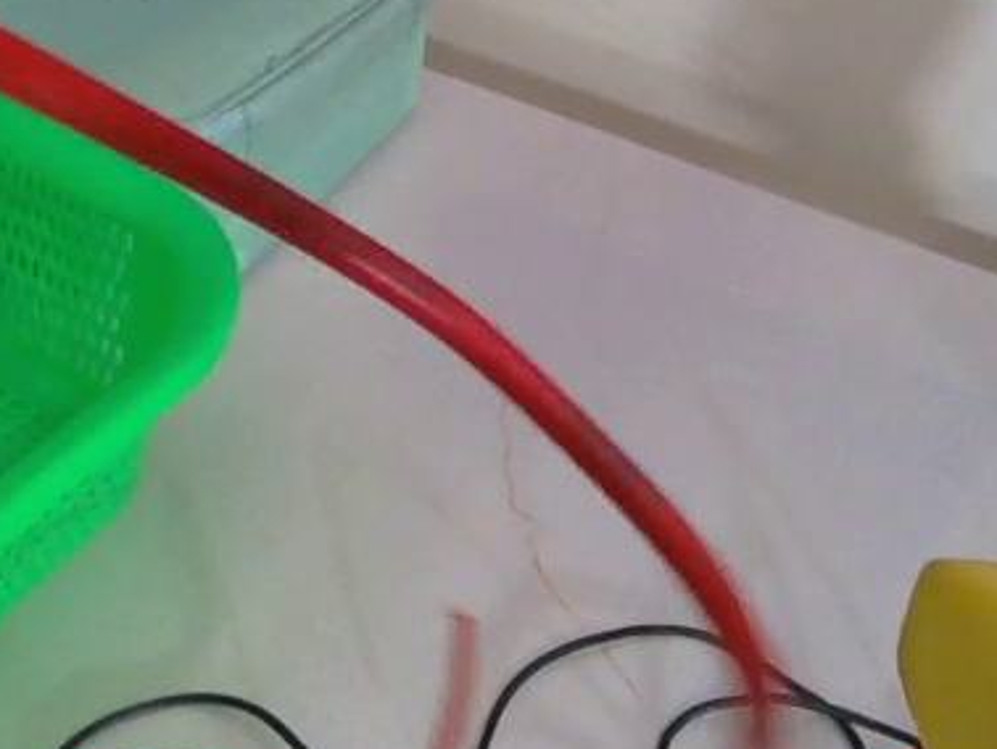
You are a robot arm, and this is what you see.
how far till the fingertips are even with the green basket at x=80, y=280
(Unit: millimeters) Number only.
261

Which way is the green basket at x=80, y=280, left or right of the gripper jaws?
left

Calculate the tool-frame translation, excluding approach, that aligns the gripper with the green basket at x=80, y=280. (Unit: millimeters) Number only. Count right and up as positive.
(-109, -106)

